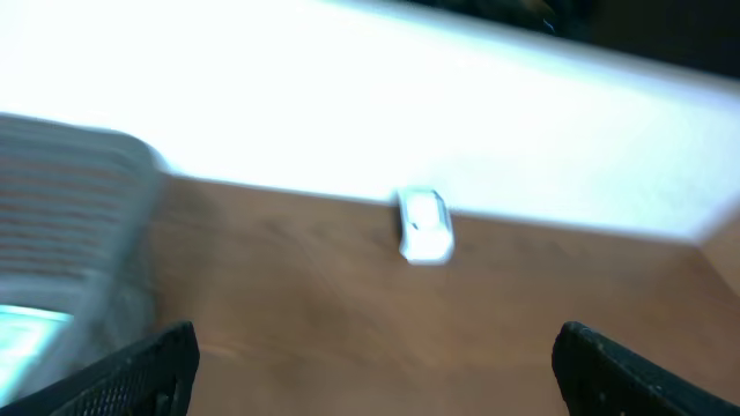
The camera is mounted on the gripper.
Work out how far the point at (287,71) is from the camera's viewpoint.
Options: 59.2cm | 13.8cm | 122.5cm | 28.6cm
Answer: 59.2cm
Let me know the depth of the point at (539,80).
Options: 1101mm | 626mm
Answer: 626mm
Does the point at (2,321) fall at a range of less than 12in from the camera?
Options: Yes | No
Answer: No
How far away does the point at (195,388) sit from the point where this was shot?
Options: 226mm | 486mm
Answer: 486mm
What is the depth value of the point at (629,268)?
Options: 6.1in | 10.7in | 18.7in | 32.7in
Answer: 32.7in
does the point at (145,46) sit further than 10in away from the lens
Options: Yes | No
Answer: Yes
